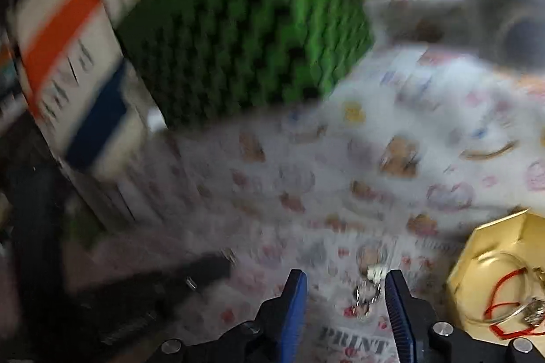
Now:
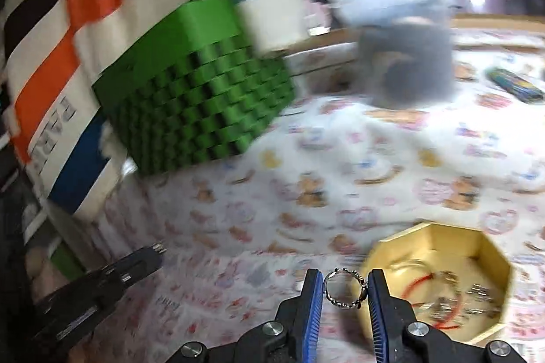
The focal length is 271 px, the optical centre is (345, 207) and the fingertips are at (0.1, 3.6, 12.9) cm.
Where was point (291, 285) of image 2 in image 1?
[355, 269]
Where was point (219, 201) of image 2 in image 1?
[270, 161]
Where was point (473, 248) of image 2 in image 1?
out of view
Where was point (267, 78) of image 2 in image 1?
[352, 13]
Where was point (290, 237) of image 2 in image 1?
[358, 211]
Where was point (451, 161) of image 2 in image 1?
out of view
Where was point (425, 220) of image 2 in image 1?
[522, 208]
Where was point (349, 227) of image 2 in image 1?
[435, 206]
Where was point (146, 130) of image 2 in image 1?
[183, 69]
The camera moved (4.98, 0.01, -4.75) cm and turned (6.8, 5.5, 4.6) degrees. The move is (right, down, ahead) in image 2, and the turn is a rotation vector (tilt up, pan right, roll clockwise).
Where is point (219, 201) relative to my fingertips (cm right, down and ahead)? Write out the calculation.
Match in image 1: (270, 161)
Lens distortion: too large to triangulate
Estimated depth ≈ 28.3 cm
Right of the camera ≈ -14.2 cm
Down from the camera ≈ -0.7 cm
Offset = (right, down, depth) - fingertips = (-14.2, -0.7, 28.3) - (0.1, 3.6, 12.9) = (-14.3, -4.3, 15.4) cm
Between the fingers? no
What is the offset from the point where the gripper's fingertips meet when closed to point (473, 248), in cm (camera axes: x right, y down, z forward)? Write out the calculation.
Match in image 1: out of view, so can't triangulate
Estimated depth ≈ 23.0 cm
Right of the camera ≈ 12.0 cm
Down from the camera ≈ 3.9 cm
Offset = (right, down, depth) - fingertips = (12.0, 3.9, 23.0) - (0.1, 3.6, 12.9) = (11.9, 0.3, 10.1) cm
Between the fingers? no
